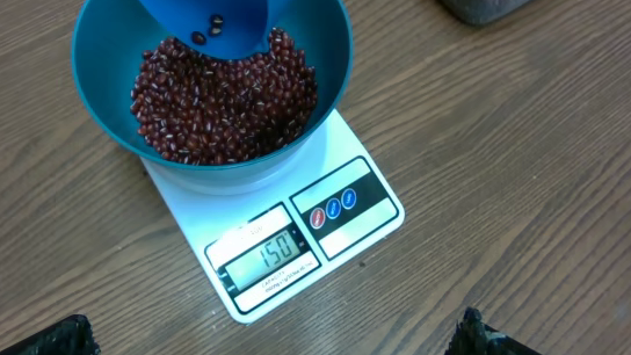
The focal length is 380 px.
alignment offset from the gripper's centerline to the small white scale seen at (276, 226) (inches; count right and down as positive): -0.1, 2.6
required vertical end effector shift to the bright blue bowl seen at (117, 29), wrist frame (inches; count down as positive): -2.6
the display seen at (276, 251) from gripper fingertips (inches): 7.1
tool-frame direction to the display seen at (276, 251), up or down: down
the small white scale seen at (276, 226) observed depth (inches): 11.0
